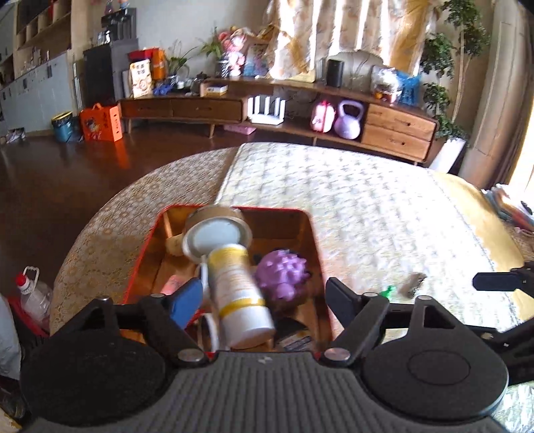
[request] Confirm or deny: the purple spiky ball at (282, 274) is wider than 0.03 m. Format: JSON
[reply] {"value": true}
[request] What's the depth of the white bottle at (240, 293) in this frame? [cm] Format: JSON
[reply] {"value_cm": 21.9}
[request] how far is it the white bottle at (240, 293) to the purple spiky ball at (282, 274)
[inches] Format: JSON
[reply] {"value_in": 1.7}
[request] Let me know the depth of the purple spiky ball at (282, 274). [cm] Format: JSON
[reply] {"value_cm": 22.7}
